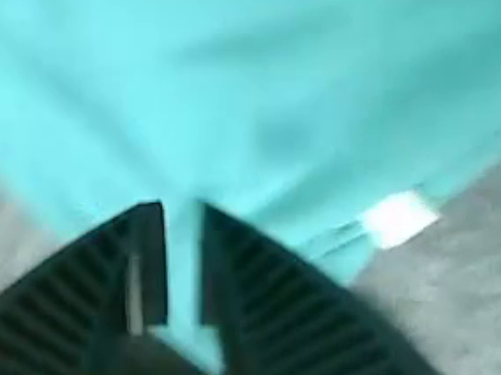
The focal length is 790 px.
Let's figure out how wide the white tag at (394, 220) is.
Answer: 1.6 cm.
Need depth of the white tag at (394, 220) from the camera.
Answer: 20.8 cm.
